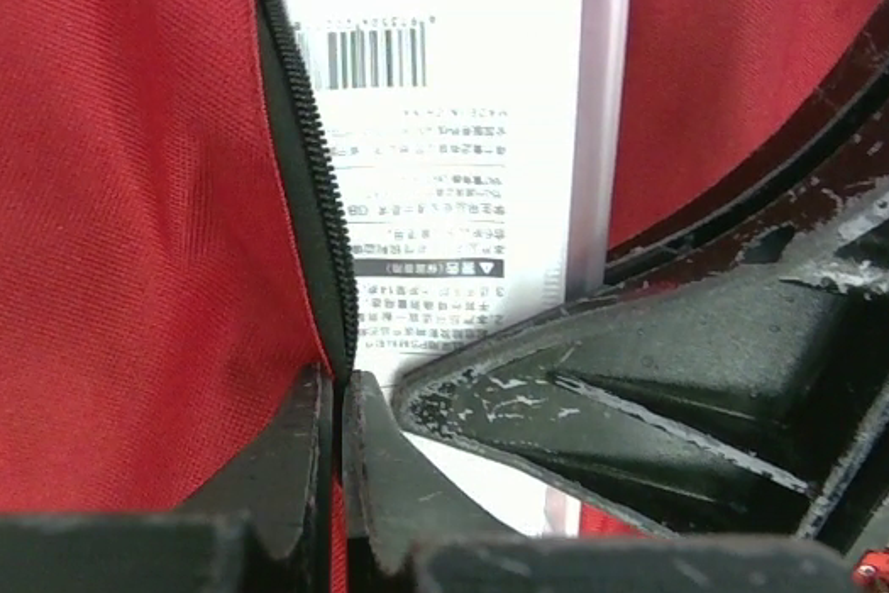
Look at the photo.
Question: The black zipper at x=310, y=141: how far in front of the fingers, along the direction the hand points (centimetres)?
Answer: 3.2 centimeters

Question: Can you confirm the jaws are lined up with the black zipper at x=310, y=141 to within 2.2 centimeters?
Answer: No

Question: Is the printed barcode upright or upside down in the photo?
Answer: Upside down

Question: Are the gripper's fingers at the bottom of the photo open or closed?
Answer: Closed or nearly closed

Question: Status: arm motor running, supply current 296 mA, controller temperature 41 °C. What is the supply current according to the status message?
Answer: 296 mA

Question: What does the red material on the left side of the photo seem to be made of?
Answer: It seems to be made of woven fabric.

